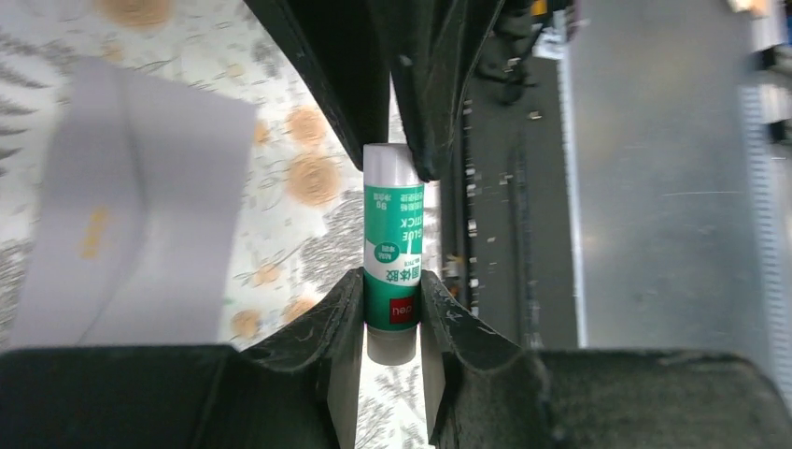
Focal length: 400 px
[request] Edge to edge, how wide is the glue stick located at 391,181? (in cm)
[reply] Close to 1.8 centimetres.
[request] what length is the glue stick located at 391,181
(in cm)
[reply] That's around 7.2 centimetres.
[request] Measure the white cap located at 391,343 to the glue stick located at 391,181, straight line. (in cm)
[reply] The distance is about 5.3 centimetres.
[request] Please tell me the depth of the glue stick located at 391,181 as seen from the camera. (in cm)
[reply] Estimated at 12.1 centimetres.
